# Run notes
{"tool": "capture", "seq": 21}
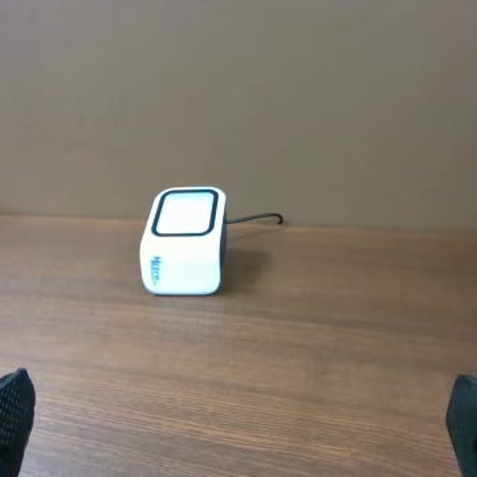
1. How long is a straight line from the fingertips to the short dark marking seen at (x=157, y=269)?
39.1 cm
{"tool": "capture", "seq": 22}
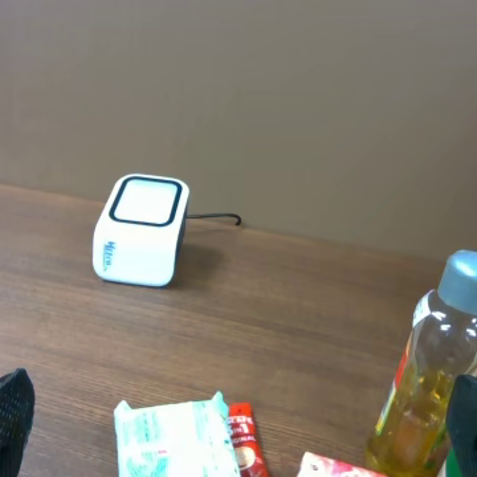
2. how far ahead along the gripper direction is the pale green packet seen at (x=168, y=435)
11.9 cm
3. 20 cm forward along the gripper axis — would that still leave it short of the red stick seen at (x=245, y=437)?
no
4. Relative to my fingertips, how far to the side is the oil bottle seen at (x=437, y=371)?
11.0 cm to the right
